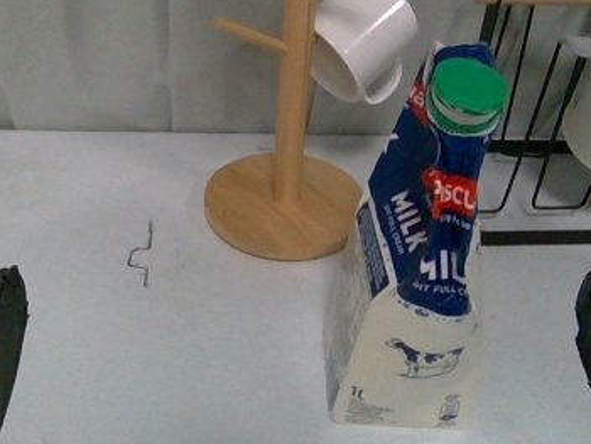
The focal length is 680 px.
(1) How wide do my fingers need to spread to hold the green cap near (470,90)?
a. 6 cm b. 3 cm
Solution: b
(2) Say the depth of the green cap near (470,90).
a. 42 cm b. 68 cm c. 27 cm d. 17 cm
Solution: c
